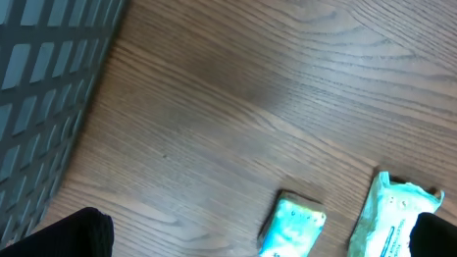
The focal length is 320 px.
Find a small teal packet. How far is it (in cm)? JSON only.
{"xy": [294, 225], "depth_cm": 33.7}
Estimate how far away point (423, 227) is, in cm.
9.0
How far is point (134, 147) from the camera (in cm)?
34.9
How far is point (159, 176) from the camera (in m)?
0.356
